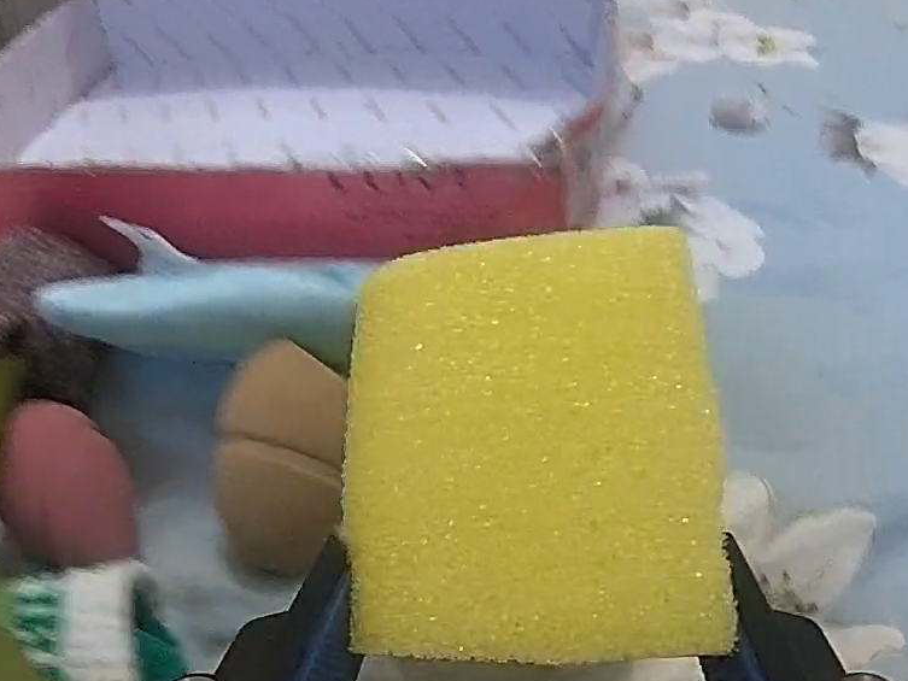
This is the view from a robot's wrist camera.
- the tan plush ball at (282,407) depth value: 0.155 m
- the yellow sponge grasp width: 0.055 m
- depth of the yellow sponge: 0.100 m
